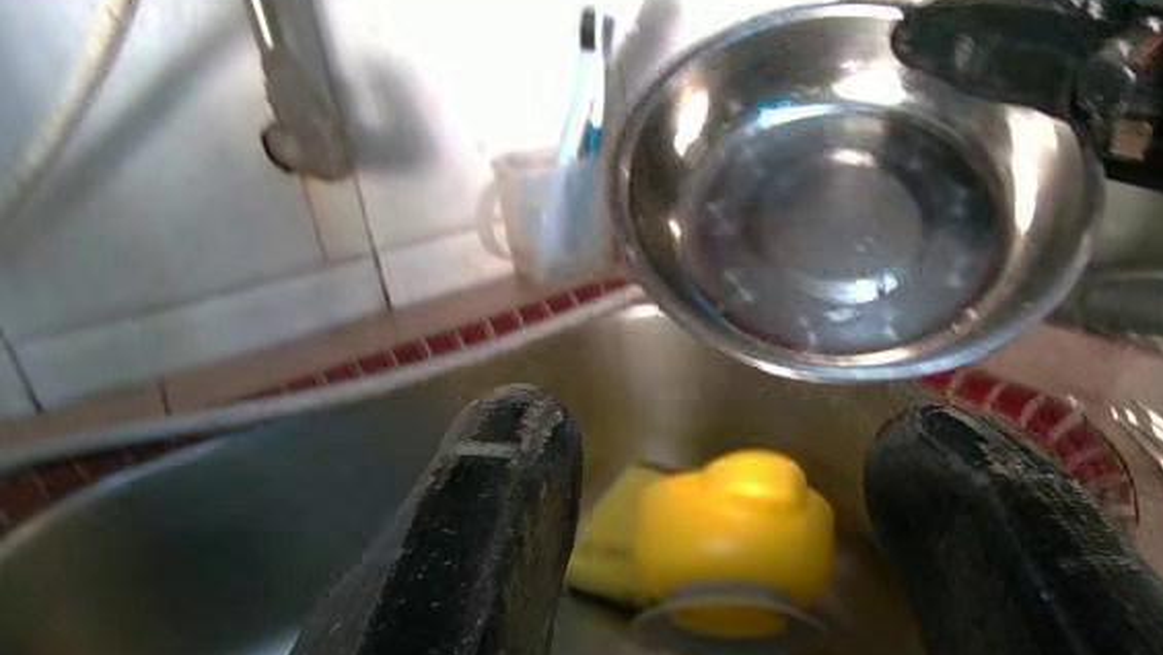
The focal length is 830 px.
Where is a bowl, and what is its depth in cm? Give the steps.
Pixel: (844, 217)
Endpoints: (660, 75), (1023, 329)
Apparent size = sqrt((1023 - 660)**2 + (329 - 75)**2) = 443 px
Physical size ~ 14.4 cm
Distance from the camera = focal length * physical size / apparent size = 830 * 14.4 / 443 = 27.0 cm
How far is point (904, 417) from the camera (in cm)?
10.3
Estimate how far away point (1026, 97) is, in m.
0.234
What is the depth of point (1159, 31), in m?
0.212
